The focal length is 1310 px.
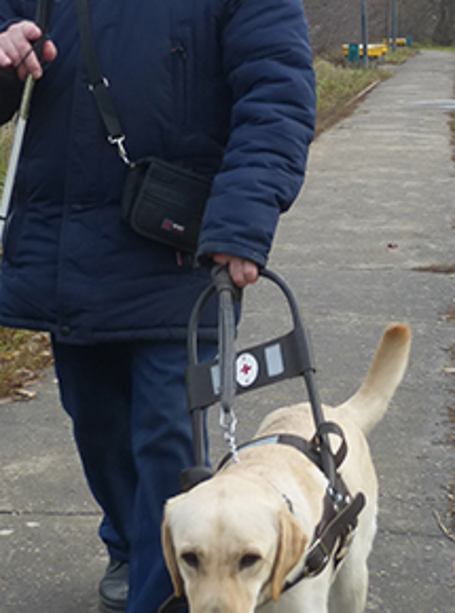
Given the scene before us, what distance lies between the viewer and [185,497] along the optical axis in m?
2.66

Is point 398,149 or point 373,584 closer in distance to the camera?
point 373,584

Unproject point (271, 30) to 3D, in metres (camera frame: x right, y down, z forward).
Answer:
(0.11, -0.67, 3.17)

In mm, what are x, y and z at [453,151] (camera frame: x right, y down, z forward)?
(2818, -1943, 16453)

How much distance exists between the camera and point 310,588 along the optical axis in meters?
2.85

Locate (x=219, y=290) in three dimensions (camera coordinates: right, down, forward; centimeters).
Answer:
(-2, -4, 311)

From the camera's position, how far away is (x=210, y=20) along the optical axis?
321cm

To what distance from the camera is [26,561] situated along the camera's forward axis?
4.39 meters

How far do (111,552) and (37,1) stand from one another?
5.31 ft

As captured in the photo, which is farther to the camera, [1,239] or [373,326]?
[373,326]

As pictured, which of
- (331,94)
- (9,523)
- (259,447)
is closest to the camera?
(259,447)

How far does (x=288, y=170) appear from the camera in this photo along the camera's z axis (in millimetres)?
3162

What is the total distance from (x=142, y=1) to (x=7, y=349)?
3928 millimetres

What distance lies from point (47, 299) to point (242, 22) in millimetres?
875

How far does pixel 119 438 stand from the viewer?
3613 millimetres

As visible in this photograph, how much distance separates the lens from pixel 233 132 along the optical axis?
317 cm

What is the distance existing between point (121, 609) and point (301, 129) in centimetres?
161

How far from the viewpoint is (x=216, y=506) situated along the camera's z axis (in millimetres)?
2587

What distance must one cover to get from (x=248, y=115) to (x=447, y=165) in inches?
473

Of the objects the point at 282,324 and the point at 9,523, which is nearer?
the point at 9,523

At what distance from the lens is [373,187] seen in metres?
13.1

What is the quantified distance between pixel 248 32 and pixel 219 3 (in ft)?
0.36

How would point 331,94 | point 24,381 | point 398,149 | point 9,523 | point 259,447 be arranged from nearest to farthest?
1. point 259,447
2. point 9,523
3. point 24,381
4. point 398,149
5. point 331,94
